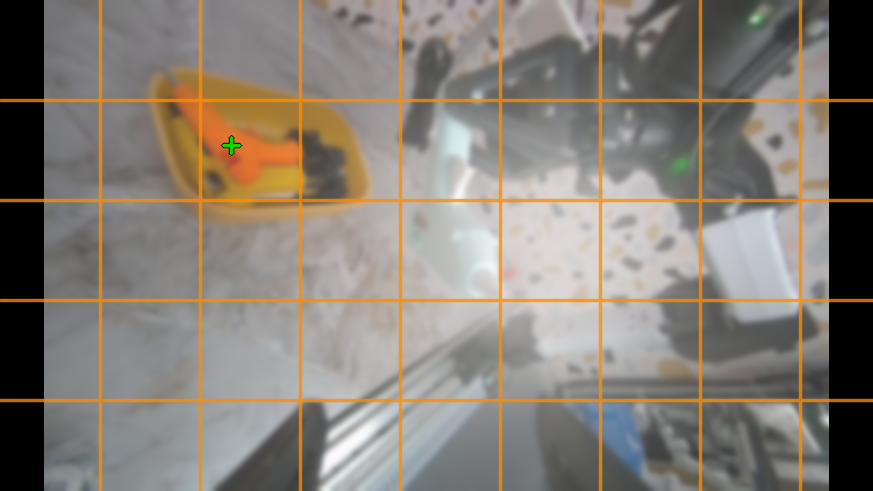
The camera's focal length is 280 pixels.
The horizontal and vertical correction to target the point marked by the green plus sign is 22 centimetres left and 5 centimetres up.
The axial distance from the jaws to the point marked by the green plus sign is 25 centimetres.
